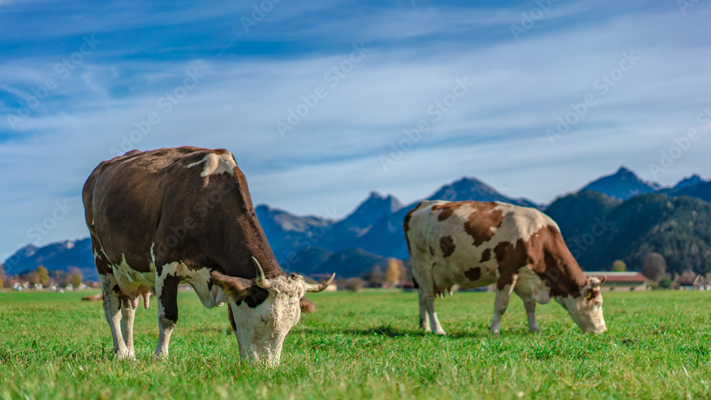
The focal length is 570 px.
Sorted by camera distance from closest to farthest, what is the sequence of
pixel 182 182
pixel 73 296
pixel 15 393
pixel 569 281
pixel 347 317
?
pixel 15 393
pixel 182 182
pixel 569 281
pixel 347 317
pixel 73 296

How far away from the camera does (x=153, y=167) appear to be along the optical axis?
9.89m

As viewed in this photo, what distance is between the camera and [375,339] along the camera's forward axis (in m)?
11.6

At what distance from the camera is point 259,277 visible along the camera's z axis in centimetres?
714

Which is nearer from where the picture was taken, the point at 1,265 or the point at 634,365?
the point at 634,365

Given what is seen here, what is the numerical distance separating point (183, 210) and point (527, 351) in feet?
18.9

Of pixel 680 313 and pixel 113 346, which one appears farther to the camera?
pixel 680 313

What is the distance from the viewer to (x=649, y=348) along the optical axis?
32.7 feet

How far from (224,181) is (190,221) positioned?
0.83 metres

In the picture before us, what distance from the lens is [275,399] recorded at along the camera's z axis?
3786 millimetres

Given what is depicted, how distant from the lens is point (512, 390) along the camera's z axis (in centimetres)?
454

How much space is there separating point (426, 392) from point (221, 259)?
4.63 meters

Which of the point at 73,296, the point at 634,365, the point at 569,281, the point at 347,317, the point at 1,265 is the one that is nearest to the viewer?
the point at 634,365

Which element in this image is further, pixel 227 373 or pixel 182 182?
pixel 182 182

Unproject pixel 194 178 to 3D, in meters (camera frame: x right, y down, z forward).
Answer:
(-2.51, -0.34, 8.98)

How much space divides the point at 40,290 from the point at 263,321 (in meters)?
78.3

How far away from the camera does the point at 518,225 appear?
49.4 ft

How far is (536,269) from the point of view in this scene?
15.0 metres

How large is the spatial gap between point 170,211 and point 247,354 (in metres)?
2.72

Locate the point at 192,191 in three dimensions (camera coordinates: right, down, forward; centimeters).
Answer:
(-248, -13, 877)

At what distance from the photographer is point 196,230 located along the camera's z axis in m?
8.44

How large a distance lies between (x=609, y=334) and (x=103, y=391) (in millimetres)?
11226

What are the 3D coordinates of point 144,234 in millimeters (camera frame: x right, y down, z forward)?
(-3364, 561, 9198)
